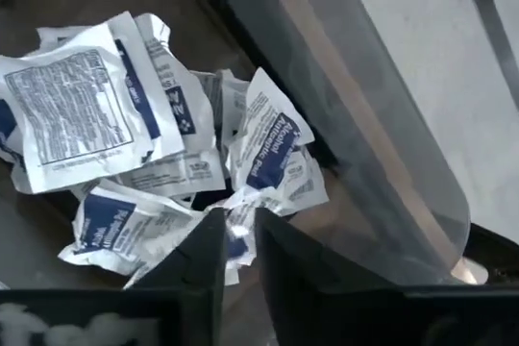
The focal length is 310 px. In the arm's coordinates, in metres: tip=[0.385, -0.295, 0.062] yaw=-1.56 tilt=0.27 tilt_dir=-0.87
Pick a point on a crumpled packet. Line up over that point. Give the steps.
Crumpled packet: at (241, 220)
Where the gripper would land: (226, 200)
Error right in the picture ≈ 0.008 m
Error up in the picture ≈ -0.010 m
Picture right, in the arm's axes = (cos(yaw), sin(yaw)) = (cos(-1.56), sin(-1.56)) = (0.011, -1.000)
Picture up, in the arm's axes = (-sin(yaw), cos(yaw)) = (1.000, 0.011)
Move = error right × picture right + error up × picture up = 0.008 × (0.011, -1.000) + (-0.010) × (1.000, 0.011) = (-0.010, -0.008) m
Target = tip + move = (0.385, -0.295) + (-0.010, -0.008) = (0.375, -0.303) m
Distance to move = √((-0.010)² + (-0.008)²) = 0.013 m
Lined up to begin with (within 0.02 m)? 0.013 < 0.02, so yes
